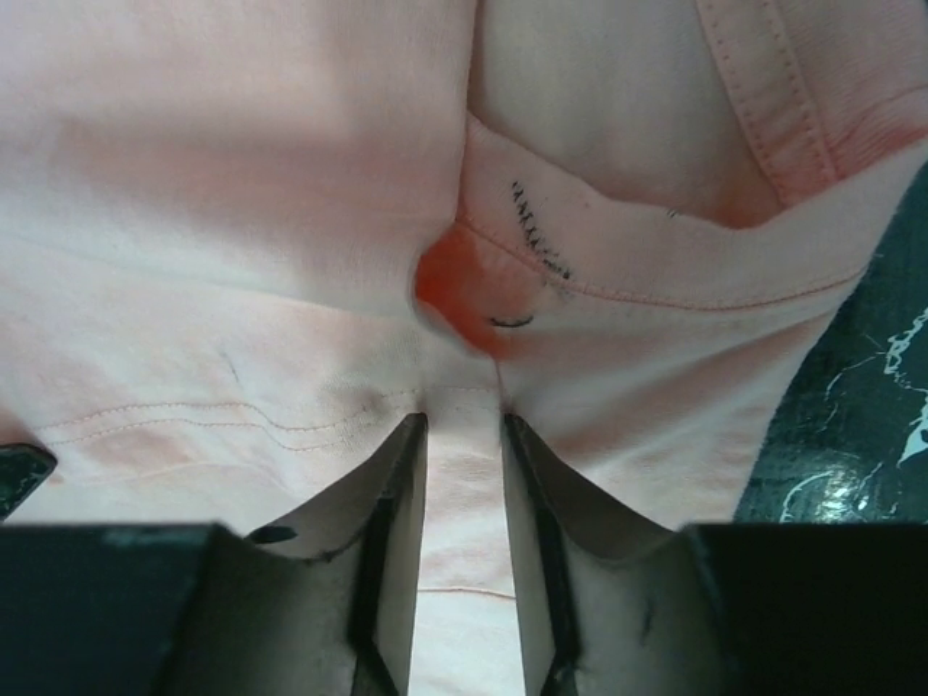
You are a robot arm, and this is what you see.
[request] What's the spacing between the jaw tips and the cloth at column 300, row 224?
[reply] 2.6in.
